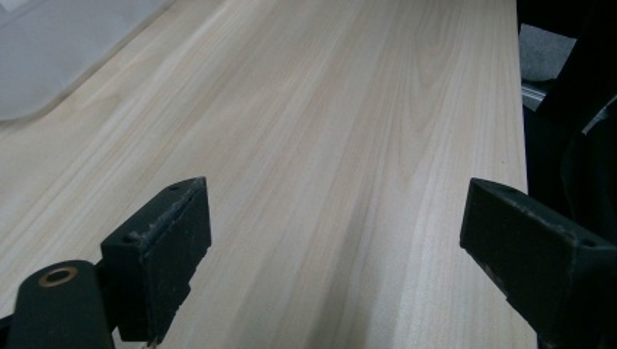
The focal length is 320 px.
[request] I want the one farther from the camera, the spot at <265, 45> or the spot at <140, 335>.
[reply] the spot at <265, 45>
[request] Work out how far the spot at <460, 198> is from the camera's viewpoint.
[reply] 171 mm
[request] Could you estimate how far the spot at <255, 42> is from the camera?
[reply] 219 mm
